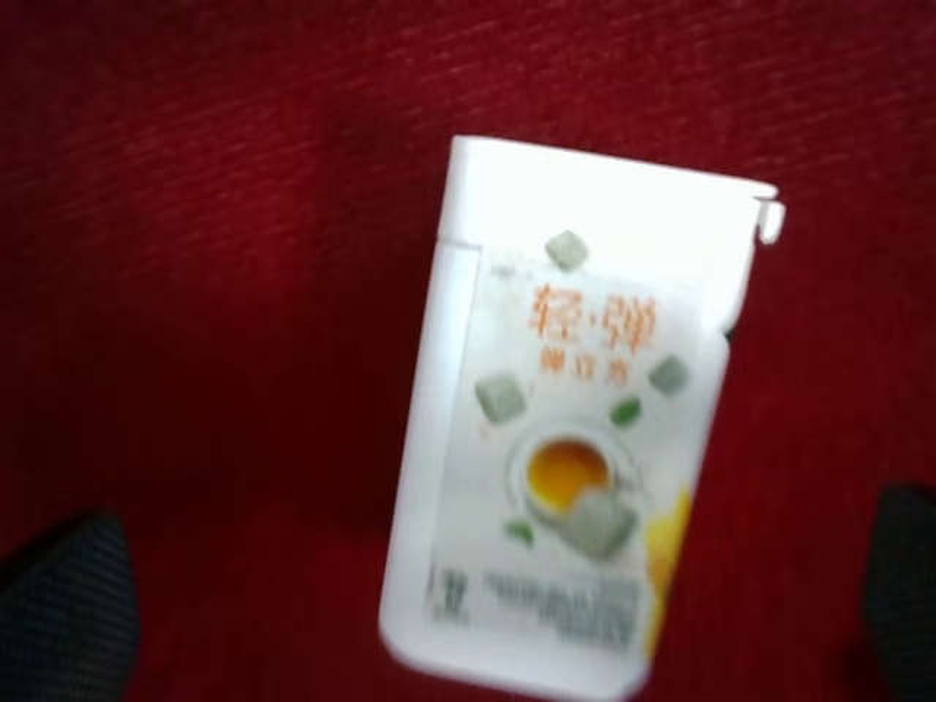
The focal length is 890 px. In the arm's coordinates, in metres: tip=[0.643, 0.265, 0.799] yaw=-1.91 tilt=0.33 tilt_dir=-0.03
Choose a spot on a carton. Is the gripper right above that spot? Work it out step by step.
Carton: at (571, 424)
Going straight down, the gripper lands at: (503, 545)
Gap right in the image ~ 0.010 m
Gap up in the image ~ 0.017 m
Image right, in the arm's axes = (cos(yaw), sin(yaw)) = (cos(-1.91), sin(-1.91)) = (-0.333, -0.943)
Image up, in the arm's axes = (-sin(yaw), cos(yaw)) = (0.943, -0.333)
Move = gap right * image right + gap up * image up = 0.010 * (-0.333, -0.943) + 0.017 * (0.943, -0.333) = (0.013, -0.015) m
New position = tip + move = (0.643, 0.265) + (0.013, -0.015) = (0.656, 0.250) m
Length of the move = sqrt(0.013**2 + (-0.015)**2) = 0.01985 m
Lined up (within 0.02 m)? 0.01985 < 0.02, so yes
